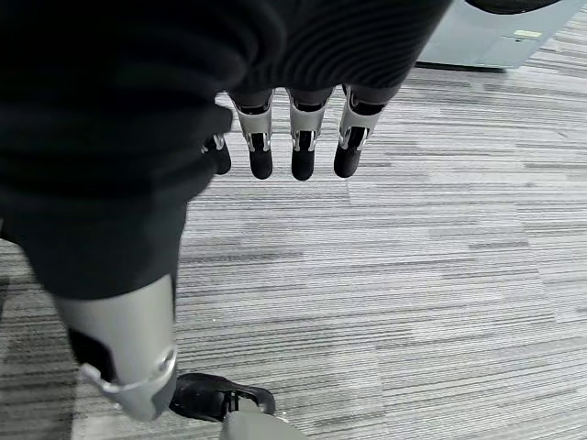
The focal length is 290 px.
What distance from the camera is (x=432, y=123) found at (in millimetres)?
802

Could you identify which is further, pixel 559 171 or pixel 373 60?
pixel 559 171

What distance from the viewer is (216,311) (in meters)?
0.562

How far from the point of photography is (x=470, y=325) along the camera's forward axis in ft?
2.052

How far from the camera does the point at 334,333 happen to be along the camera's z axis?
578mm

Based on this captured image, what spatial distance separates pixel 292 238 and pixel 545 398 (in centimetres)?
62.8

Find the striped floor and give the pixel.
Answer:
[413, 303]

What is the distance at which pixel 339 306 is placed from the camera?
59.8cm

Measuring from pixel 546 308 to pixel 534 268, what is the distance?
9.5 centimetres

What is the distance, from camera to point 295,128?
0.154m

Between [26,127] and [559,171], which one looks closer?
[26,127]

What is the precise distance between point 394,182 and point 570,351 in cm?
54.2

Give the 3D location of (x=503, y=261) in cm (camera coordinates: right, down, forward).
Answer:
(53.7, 6.6, 69.1)

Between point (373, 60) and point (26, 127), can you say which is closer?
point (26, 127)

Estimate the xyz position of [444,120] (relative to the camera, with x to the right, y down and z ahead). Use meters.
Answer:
(0.463, -0.318, 0.812)

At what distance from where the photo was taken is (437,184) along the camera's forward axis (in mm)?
737

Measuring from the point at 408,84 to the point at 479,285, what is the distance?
58.2cm

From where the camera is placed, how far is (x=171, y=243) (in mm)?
63
